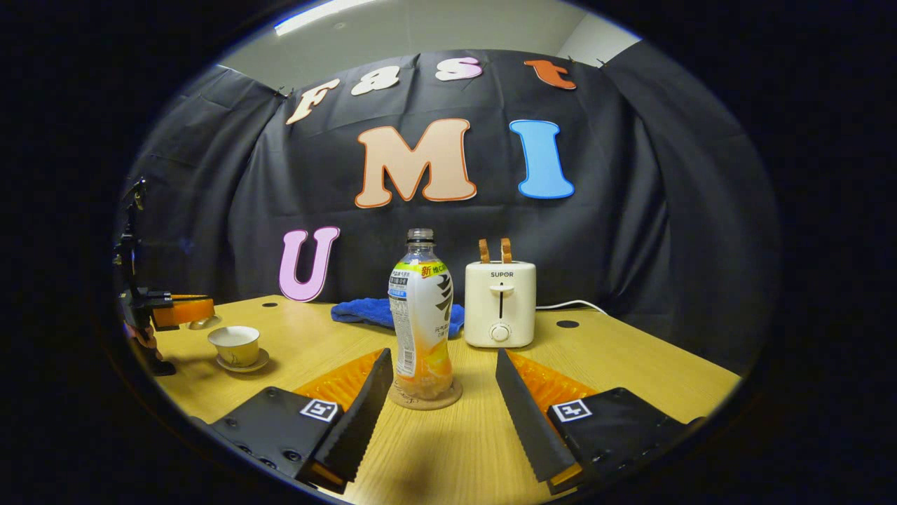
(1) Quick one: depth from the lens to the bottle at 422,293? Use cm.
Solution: about 19.2 centimeters
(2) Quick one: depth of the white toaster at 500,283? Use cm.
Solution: about 36.1 centimeters
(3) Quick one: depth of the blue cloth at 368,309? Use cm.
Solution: about 48.4 centimeters
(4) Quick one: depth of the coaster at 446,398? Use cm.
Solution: about 21.7 centimeters
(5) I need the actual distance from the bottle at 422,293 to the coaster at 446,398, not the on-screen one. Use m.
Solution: about 0.156 meters
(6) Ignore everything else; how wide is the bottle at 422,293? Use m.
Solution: about 0.054 meters
